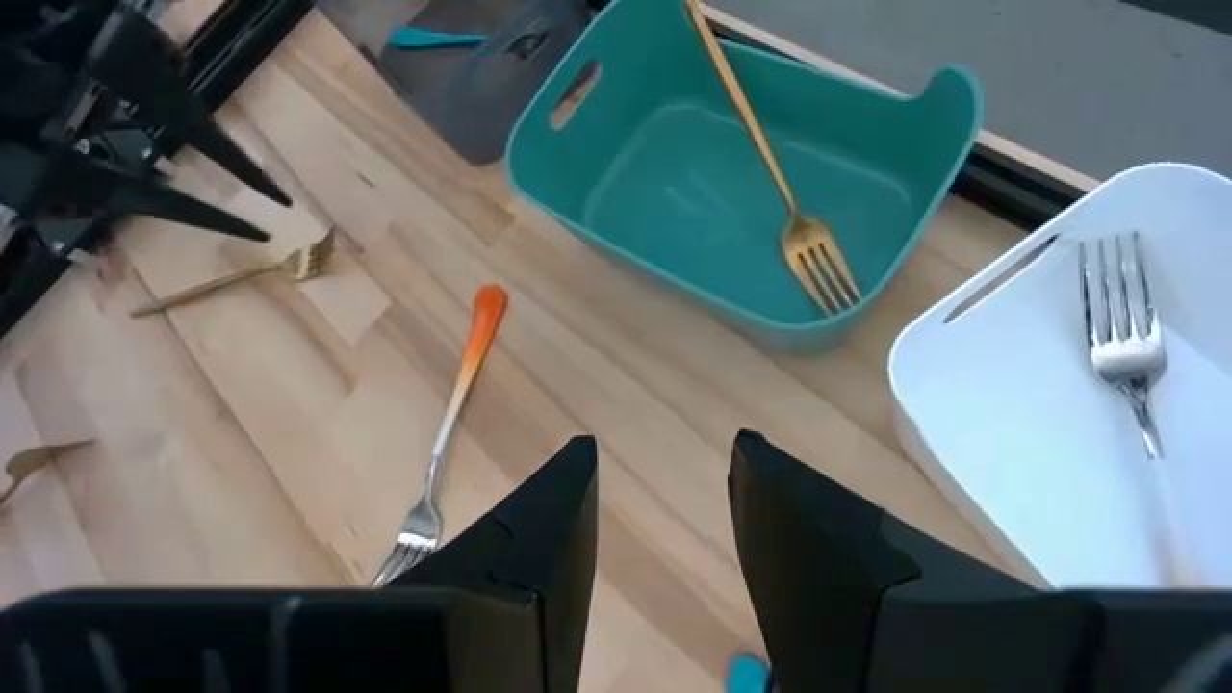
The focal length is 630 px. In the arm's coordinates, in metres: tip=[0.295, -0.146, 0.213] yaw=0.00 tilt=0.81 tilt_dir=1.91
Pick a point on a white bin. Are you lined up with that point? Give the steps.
White bin: at (1078, 443)
Going straight down, the gripper lands at: (782, 553)
Gap right in the picture ≈ 0.131 m
Gap up in the picture ≈ 0.041 m
Picture right, in the arm's axes = (cos(yaw), sin(yaw)) = (cos(0.00), sin(0.00)) = (1.000, 0.000)
Picture up, in the arm's axes = (-sin(yaw), cos(yaw)) = (0.000, 1.000)
Move = gap right * picture right + gap up * picture up = 0.131 * (1.000, 0.000) + 0.041 * (0.000, 1.000) = (0.131, 0.041) m
Target = tip + move = (0.295, -0.146) + (0.131, 0.041) = (0.426, -0.105) m
Length of the move = sqrt(0.131^2 + 0.041^2) = 0.137 m
Lined up (within 0.02 m)? 0.137 >= 0.02, so no
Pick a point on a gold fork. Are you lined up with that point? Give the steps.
Gold fork: at (780, 183)
Going straight down, the gripper lands at: (782, 553)
Gap right in the picture ≈ 0.020 m
Gap up in the picture ≈ 0.186 m
Picture right, in the arm's axes = (cos(yaw), sin(yaw)) = (cos(0.00), sin(0.00)) = (1.000, 0.000)
Picture up, in the arm's axes = (-sin(yaw), cos(yaw)) = (0.000, 1.000)
Move = gap right * picture right + gap up * picture up = 0.020 * (1.000, 0.000) + 0.186 * (0.000, 1.000) = (0.020, 0.186) m
Target = tip + move = (0.295, -0.146) + (0.020, 0.186) = (0.315, 0.040) m
Length of the move = sqrt(0.020^2 + 0.186^2) = 0.187 m
Lined up (within 0.02 m)? 0.187 >= 0.02, so no
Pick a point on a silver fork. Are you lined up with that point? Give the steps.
Silver fork: at (1121, 347)
Going straight down, the gripper lands at: (782, 553)
Gap right in the picture ≈ 0.152 m
Gap up in the picture ≈ 0.079 m
Picture right, in the arm's axes = (cos(yaw), sin(yaw)) = (cos(0.00), sin(0.00)) = (1.000, 0.000)
Picture up, in the arm's axes = (-sin(yaw), cos(yaw)) = (0.000, 1.000)
Move = gap right * picture right + gap up * picture up = 0.152 * (1.000, 0.000) + 0.079 * (0.000, 1.000) = (0.152, 0.079) m
Target = tip + move = (0.295, -0.146) + (0.152, 0.079) = (0.447, -0.067) m
Length of the move = sqrt(0.152^2 + 0.079^2) = 0.171 m
Lined up (within 0.02 m)? 0.171 >= 0.02, so no
